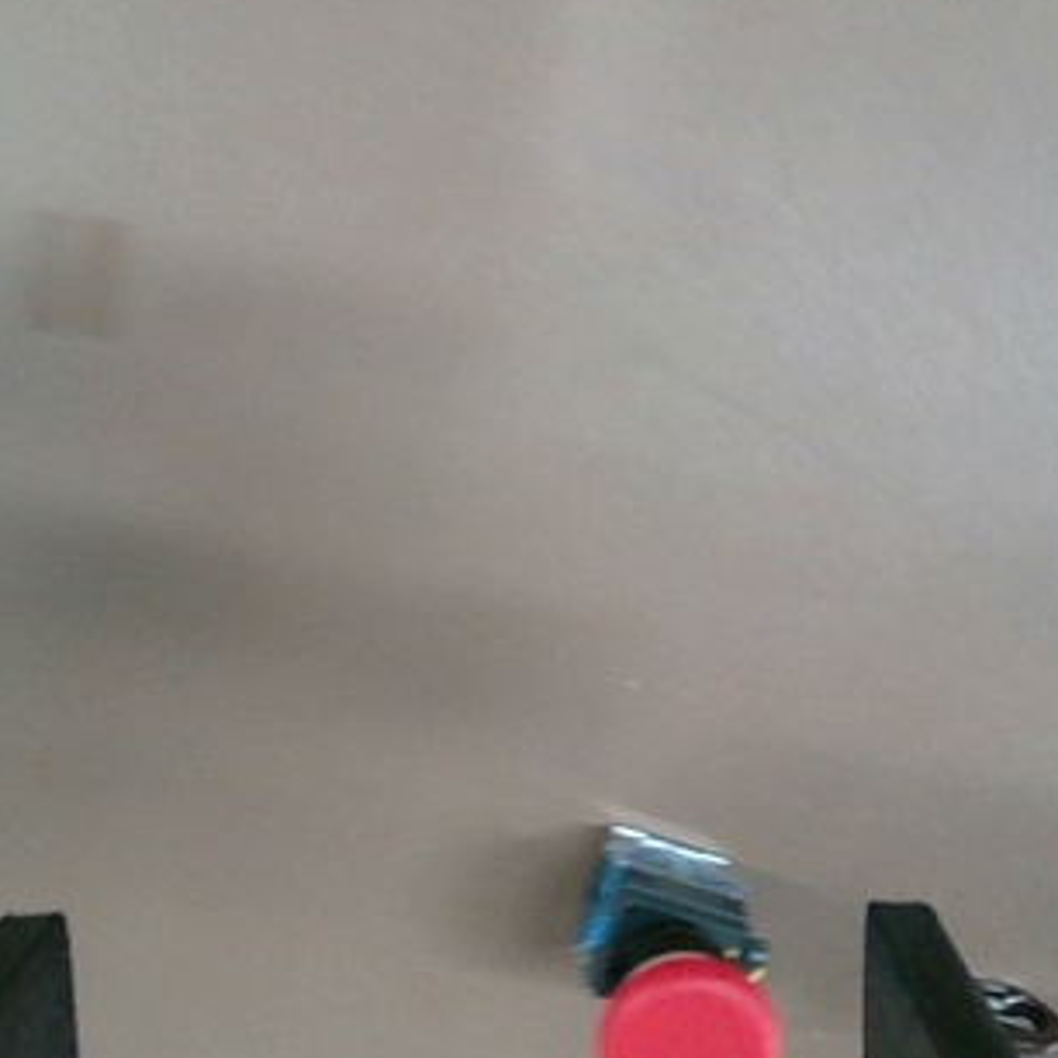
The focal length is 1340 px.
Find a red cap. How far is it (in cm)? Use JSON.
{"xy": [693, 1025], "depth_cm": 27.2}
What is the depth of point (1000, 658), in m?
0.341
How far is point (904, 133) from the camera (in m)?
0.324
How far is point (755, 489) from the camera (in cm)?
33.3
